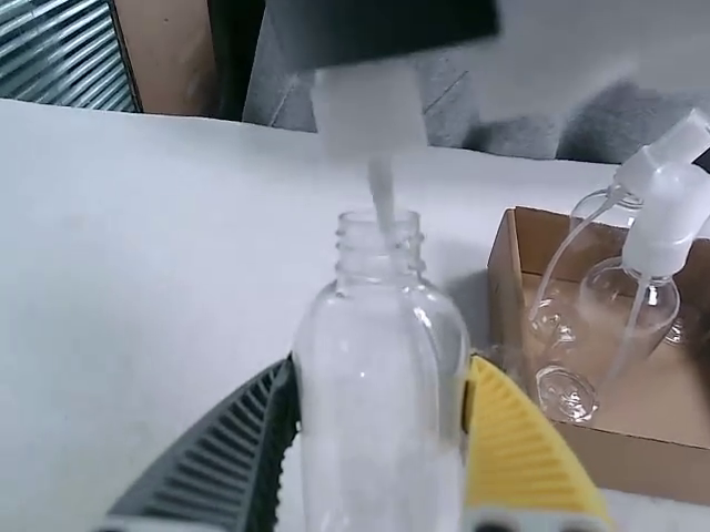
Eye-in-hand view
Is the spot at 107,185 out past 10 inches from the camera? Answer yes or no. yes
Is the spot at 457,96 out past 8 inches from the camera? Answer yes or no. yes
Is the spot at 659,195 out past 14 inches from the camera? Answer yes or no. no
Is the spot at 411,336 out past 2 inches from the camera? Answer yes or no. yes
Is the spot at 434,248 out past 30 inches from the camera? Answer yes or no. no
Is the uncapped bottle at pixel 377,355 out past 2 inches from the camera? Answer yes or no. yes
